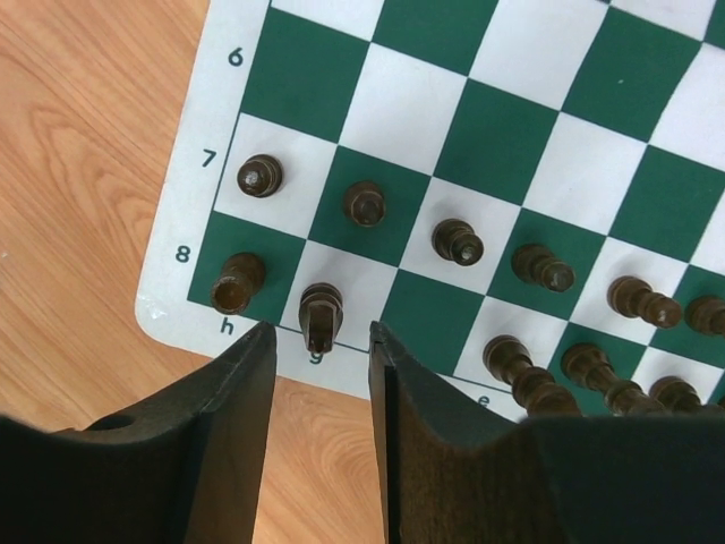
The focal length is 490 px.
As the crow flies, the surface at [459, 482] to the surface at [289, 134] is 149 millimetres.
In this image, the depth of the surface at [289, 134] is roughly 175 millimetres.
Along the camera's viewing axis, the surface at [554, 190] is 188 millimetres out.
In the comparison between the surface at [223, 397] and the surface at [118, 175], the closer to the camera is the surface at [223, 397].
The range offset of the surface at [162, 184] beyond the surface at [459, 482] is 127 millimetres.
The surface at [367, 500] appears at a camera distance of 216 millimetres.
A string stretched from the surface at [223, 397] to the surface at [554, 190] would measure 151 millimetres.
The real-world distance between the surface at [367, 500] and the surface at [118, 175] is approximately 170 millimetres.
